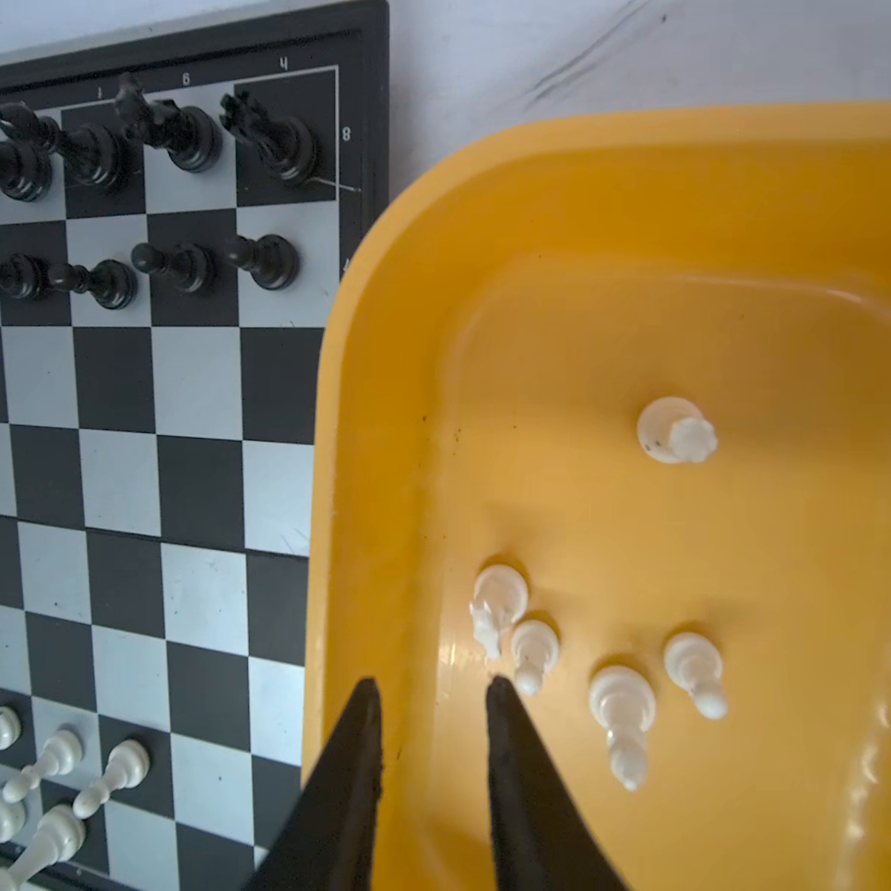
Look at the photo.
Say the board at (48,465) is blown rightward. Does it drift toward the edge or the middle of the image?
The middle
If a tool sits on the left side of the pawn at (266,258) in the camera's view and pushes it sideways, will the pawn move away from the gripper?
No
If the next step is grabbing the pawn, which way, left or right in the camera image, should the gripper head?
Left
